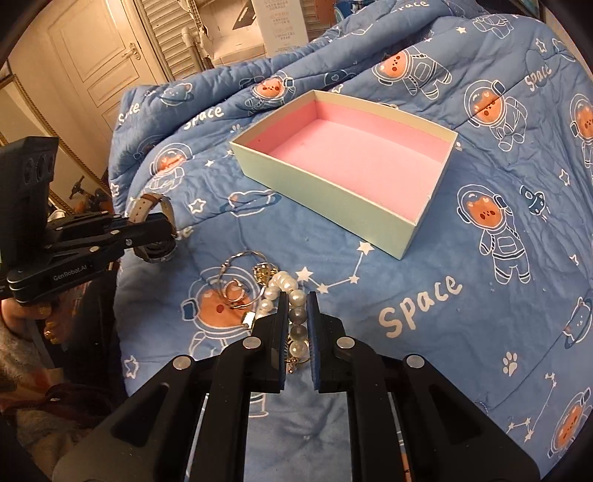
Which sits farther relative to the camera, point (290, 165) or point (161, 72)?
point (161, 72)

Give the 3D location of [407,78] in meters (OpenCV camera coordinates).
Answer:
(0.153, -0.221, 0.228)

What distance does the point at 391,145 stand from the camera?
0.807ft

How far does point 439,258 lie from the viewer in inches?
6.39

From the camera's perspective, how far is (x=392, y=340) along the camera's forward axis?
14.0 cm

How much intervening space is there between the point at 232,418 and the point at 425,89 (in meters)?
0.372

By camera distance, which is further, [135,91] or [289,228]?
[135,91]

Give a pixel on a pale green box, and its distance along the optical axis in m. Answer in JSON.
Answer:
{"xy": [326, 189], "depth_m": 0.171}

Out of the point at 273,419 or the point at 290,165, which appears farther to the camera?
the point at 290,165

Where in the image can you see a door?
(96, 63)

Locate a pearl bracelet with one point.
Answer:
[293, 292]

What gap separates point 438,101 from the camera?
22.6cm

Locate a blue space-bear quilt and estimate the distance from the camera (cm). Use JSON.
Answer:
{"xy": [463, 259], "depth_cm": 15.6}

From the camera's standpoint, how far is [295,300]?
11.7 centimetres

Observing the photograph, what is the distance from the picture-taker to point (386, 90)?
261 mm

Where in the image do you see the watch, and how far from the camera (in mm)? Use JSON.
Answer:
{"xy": [143, 207], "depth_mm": 156}

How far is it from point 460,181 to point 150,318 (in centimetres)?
34.8

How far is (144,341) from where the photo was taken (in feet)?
0.515

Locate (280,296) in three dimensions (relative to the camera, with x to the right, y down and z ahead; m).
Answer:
(-0.008, 0.030, 0.116)

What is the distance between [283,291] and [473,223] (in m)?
0.189

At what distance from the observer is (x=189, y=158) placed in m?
0.289

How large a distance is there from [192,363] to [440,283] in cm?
17.4
